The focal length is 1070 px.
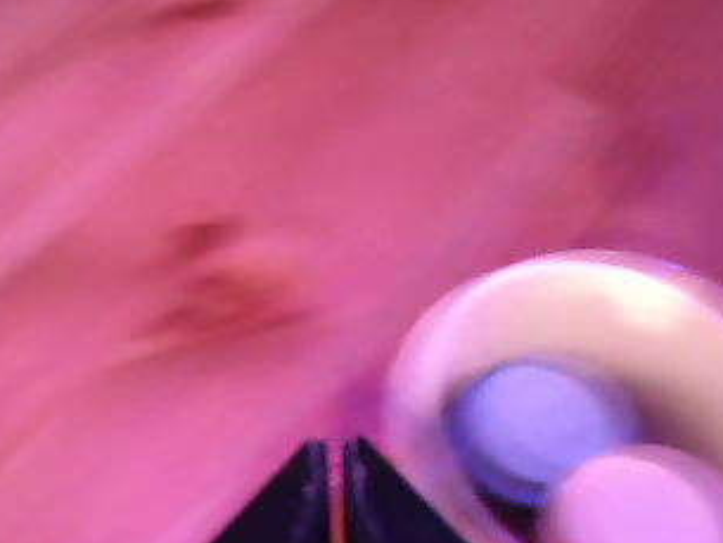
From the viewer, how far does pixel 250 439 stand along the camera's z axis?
297mm

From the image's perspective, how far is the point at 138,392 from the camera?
0.988 ft

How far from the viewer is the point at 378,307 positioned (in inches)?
12.76

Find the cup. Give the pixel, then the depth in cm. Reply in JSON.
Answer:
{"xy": [617, 463], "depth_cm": 23.6}

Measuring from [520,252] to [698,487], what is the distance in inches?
4.69

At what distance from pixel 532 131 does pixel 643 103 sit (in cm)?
4.3

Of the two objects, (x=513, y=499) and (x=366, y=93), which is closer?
(x=513, y=499)

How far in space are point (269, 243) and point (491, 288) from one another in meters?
0.115

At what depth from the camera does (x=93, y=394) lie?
30.0 cm

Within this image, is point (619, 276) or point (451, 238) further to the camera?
point (451, 238)

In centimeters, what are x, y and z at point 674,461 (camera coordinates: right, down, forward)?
(6.8, 4.1, 24.0)

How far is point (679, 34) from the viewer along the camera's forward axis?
40.0cm

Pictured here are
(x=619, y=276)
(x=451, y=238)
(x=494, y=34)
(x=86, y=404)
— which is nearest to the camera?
(x=619, y=276)

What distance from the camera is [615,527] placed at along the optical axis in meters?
0.227

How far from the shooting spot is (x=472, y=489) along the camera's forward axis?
257mm

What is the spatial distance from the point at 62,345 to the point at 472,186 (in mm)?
140

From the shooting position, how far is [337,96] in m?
0.370

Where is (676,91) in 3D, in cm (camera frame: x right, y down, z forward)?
(11.0, -6.4, 38.4)
